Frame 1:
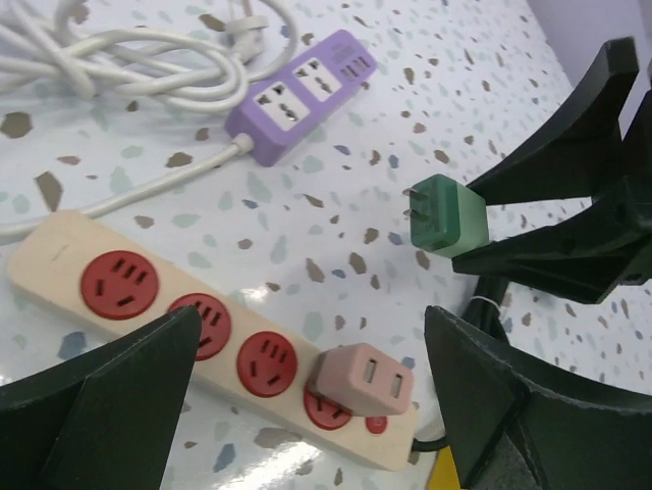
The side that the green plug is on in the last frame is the right.
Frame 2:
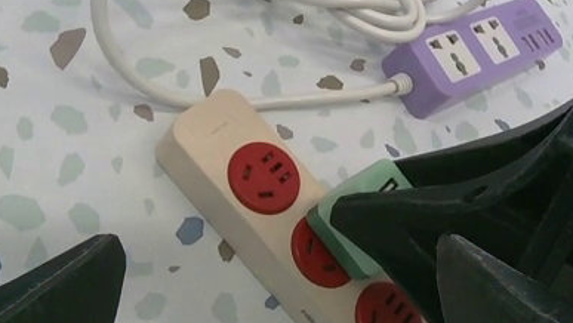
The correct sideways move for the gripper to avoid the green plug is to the left.
